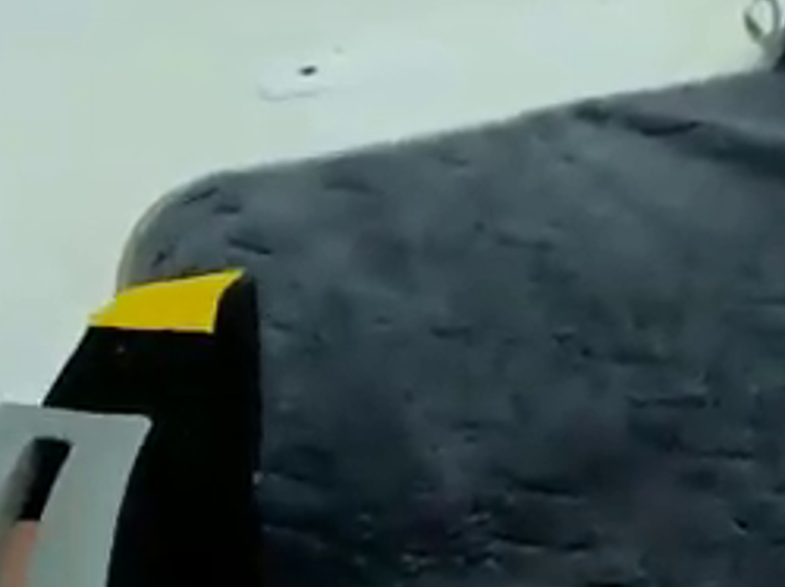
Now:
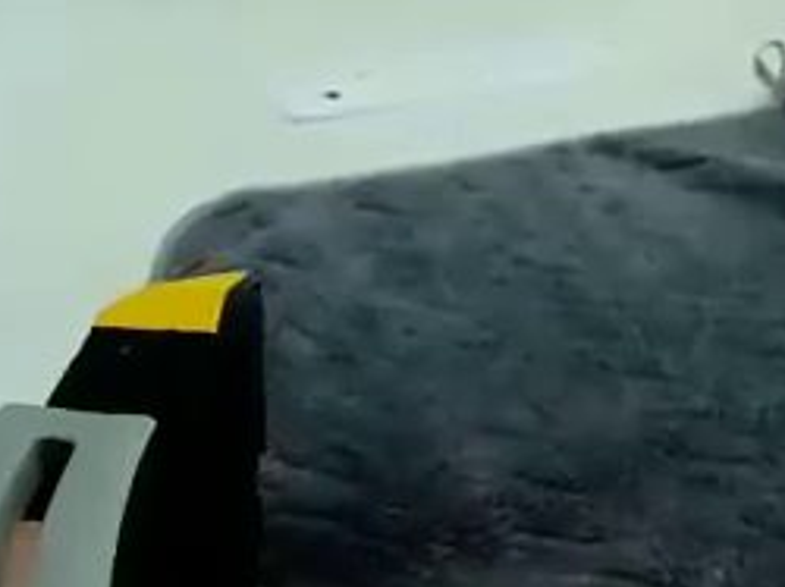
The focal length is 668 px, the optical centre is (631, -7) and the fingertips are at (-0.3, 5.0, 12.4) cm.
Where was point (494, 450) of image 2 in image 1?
[472, 448]
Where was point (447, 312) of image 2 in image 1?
[425, 298]
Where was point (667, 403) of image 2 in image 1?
[658, 391]
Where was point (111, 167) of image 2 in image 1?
[87, 157]
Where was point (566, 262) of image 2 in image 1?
[551, 239]
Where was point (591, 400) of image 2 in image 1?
[576, 390]
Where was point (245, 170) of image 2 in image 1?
[222, 151]
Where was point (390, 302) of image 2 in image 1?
[368, 289]
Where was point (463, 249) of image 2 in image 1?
[443, 229]
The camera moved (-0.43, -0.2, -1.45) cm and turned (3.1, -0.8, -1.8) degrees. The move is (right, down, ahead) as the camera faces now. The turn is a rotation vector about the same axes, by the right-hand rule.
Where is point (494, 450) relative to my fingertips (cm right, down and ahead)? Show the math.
In image 1: (472, 448)
Lens distortion: large, but it mostly cancels out here
With the camera's turn undone = (472, 448) rotated by (-3.1, 0.8, 1.8) degrees = (460, 496)
Shift in y = 496 - 450 = 46 px
Pixels from centre = 496 - (-7) = 503 px
Depth = (focal length * move down - pixels from centre * move ahead) / shift = (668 * (-0.2) - 503 * (-1.45)) / 46 = (-133.6 - (-729.35)) / 46 = 595.75 / 46 = 13.0 cm
Right of the camera: about -3.3 cm
Down from the camera: about 11.0 cm
From the fingertips = (right, down, depth) - fingertips = (-3.3, 11.0, 13.0) - (-0.3, 5.0, 12.4) = (-3.0, 6.0, 0.6) cm
Would closing now pinch that exact spot? no
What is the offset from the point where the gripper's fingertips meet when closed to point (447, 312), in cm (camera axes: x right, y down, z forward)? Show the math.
In image 1: (425, 298)
Lens distortion: too large to triangulate
Depth: about 18.4 cm
Right of the camera: about -5.7 cm
Down from the camera: about 9.9 cm
From the fingertips = (right, down, depth) - fingertips = (-5.7, 9.9, 18.4) - (-0.3, 5.0, 12.4) = (-5.4, 4.9, 6.0) cm
Would closing now pinch that exact spot? no
